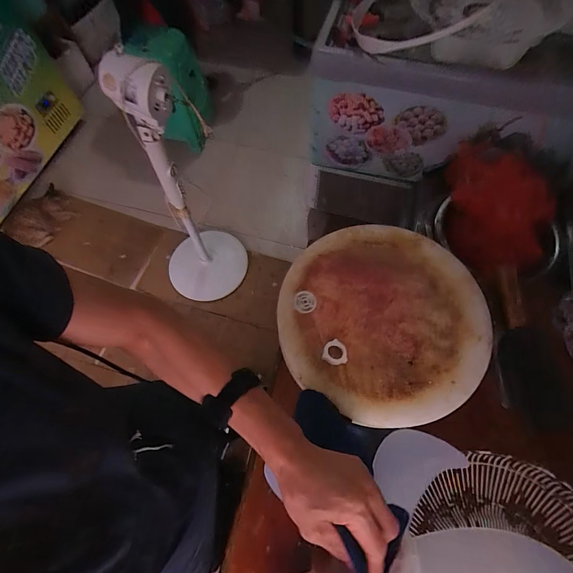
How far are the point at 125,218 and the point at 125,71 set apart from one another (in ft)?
3.58

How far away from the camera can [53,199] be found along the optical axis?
1560 millimetres

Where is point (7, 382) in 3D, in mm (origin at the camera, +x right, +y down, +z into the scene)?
(-190, 65, 222)

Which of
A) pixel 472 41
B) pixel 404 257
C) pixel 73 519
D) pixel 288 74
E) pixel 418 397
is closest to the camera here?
pixel 73 519

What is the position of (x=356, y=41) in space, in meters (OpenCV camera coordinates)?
(0.215, -0.750, 0.998)

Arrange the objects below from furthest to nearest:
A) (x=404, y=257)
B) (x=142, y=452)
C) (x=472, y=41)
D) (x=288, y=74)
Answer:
1. (x=288, y=74)
2. (x=472, y=41)
3. (x=404, y=257)
4. (x=142, y=452)

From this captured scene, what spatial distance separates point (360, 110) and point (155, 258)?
1128mm

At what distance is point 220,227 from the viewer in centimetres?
171.4

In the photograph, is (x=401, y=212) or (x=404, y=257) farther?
(x=401, y=212)

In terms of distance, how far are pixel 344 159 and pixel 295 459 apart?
124.2 cm

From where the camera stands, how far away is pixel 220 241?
1572 mm

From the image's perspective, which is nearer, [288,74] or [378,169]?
[378,169]

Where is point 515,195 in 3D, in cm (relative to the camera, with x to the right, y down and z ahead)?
(59.8, -23.8, 85.0)

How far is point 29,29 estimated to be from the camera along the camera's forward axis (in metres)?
1.56

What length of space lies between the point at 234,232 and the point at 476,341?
1.33 metres

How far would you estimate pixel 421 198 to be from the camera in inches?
52.45

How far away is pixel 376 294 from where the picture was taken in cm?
68.0

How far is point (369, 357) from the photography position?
62.9cm

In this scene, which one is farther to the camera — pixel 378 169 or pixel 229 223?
pixel 229 223

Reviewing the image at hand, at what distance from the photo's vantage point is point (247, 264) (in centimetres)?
154.3

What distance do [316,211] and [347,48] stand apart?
73.0 cm

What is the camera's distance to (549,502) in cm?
57.2

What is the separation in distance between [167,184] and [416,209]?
1.00 m
